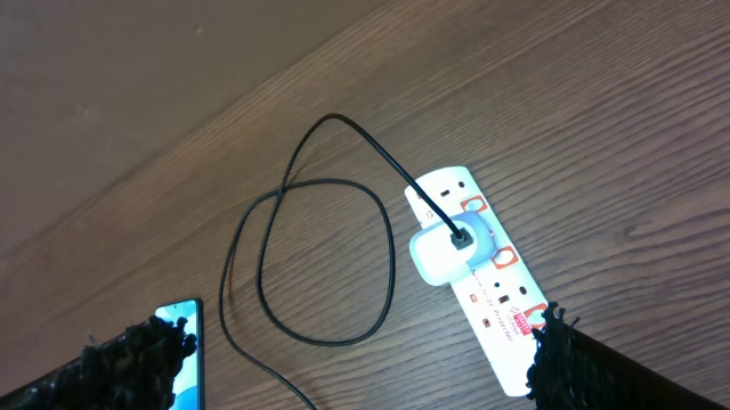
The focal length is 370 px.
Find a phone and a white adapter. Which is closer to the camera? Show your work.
Phone: pixel (186, 308), depth ≈ 46.3 cm
White adapter: pixel (483, 268), depth ≈ 32.4 cm
Comparison: 32.4 < 46.3
Closer: white adapter
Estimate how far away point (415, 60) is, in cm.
44.1
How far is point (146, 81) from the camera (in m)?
0.466
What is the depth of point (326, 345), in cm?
38.8
